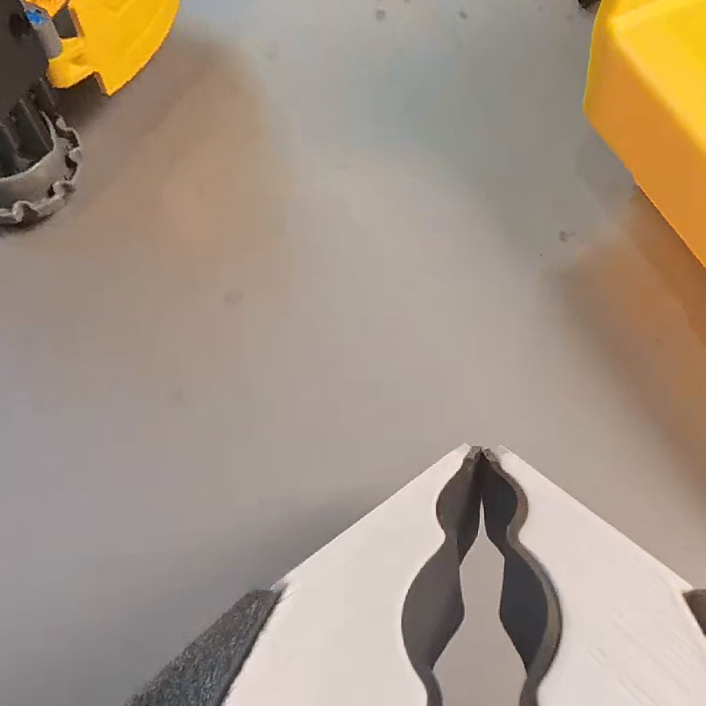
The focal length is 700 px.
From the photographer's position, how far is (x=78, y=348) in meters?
0.212

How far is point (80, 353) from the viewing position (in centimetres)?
21.1

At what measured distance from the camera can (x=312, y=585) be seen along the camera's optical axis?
0.094 m

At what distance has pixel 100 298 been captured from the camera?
0.721 ft

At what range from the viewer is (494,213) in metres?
0.221

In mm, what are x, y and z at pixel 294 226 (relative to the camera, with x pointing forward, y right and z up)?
(226, -14, 32)

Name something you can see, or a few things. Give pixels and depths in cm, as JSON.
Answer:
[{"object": "toothed black wheel", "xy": [2, 178], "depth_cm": 22.2}]

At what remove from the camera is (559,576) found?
0.090 m

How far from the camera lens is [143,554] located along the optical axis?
0.586 feet

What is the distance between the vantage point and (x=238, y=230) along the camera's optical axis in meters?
0.227
